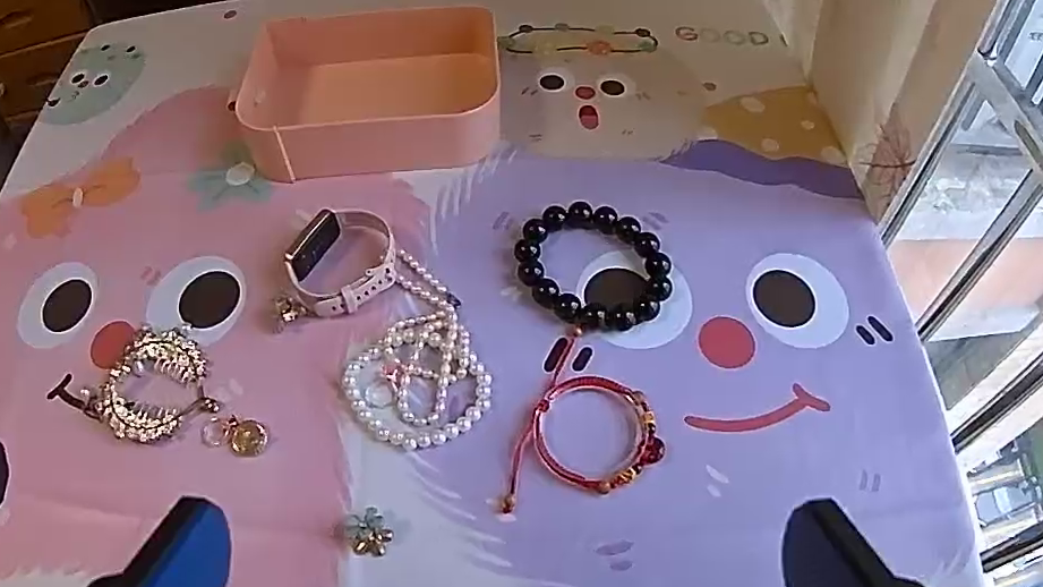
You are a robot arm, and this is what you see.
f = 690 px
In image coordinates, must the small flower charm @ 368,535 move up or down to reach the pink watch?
Up.
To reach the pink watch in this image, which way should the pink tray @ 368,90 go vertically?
Down.
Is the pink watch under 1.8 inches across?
No.
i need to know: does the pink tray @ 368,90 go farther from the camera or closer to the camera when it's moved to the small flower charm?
Closer.
